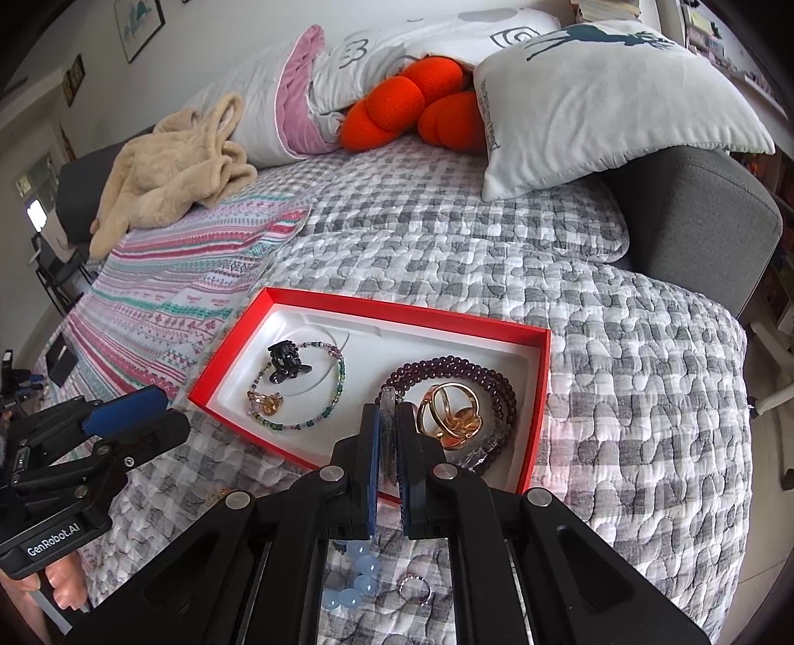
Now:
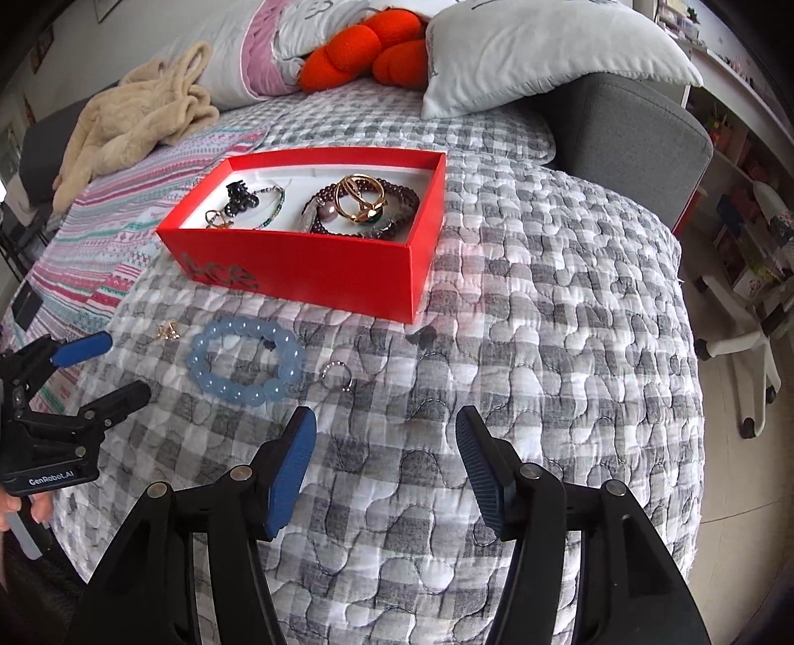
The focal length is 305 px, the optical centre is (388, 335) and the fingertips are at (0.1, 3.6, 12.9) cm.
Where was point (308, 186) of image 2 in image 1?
[374, 351]
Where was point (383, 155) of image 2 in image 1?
[469, 324]
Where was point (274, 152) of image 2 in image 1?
[324, 292]
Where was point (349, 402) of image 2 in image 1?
[427, 612]
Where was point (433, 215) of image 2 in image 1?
[537, 425]
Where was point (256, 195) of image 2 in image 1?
[307, 359]
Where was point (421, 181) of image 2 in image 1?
[517, 364]
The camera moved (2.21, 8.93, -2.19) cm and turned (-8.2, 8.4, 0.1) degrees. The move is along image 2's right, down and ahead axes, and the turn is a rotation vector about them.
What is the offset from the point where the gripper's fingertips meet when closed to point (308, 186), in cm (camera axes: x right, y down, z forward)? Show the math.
Match in image 1: (374, 351)
Lens distortion: too large to triangulate
Estimated depth ≈ 18.8 cm
Right of the camera ≈ -5.5 cm
Down from the camera ≈ -10.2 cm
Offset = (right, down, depth) - fingertips = (-5.5, -10.2, 18.8) - (0.1, 3.6, 12.9) = (-5.6, -13.8, 5.9) cm
Would the fingertips close on that exact spot? no
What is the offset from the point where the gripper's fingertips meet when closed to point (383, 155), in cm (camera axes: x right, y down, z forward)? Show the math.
Match in image 1: (469, 324)
Lens distortion: too large to triangulate
Estimated depth ≈ 17.3 cm
Right of the camera ≈ -0.3 cm
Down from the camera ≈ -11.6 cm
Offset = (right, down, depth) - fingertips = (-0.3, -11.6, 17.3) - (0.1, 3.6, 12.9) = (-0.4, -15.2, 4.4) cm
Would the fingertips close on that exact spot? no
